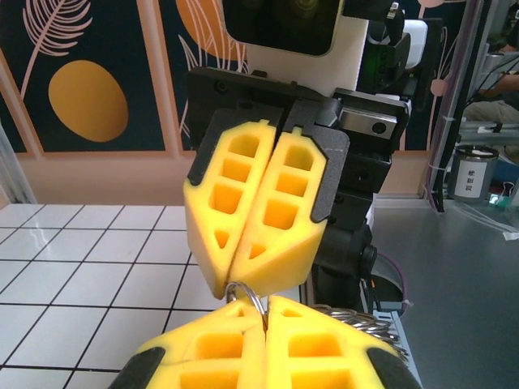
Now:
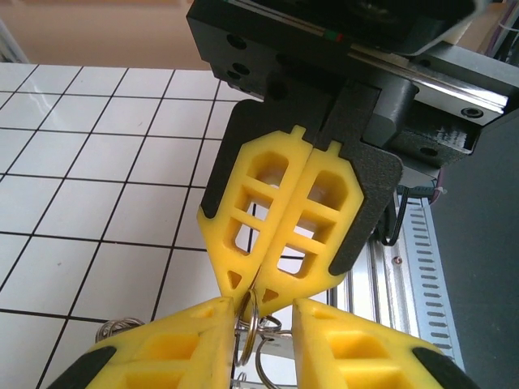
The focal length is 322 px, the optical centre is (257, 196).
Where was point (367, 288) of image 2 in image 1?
out of view
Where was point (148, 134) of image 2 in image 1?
[136, 262]
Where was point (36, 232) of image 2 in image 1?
[7, 363]
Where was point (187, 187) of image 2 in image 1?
[169, 310]
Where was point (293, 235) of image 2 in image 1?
moved
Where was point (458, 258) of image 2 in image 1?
[435, 370]
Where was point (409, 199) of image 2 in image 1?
[380, 312]
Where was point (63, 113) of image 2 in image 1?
[59, 244]
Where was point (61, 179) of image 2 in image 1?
[46, 306]
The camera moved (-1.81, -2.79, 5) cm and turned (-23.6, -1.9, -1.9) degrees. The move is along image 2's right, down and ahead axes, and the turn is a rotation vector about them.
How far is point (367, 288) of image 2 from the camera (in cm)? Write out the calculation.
Match in image 1: out of view, so can't triangulate
Estimated depth: about 37.8 cm
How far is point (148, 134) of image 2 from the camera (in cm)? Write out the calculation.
Match in image 1: (136, 262)
Lens distortion: small
Corrected for the turn = (136, 262) rotated by (23.6, 1.9, 1.9) degrees = (148, 124)
Shift in y = 124 - 134 = -10 px
Pixels from centre = 124 - 196 = -72 px
Depth = (focal length * move down - pixels from centre * move ahead) / shift = (322 * (-2.79) - (-72) * 5) / (-10) = (-898.38 - (-360)) / (-10) = -538.38 / (-10) = 53.8 cm
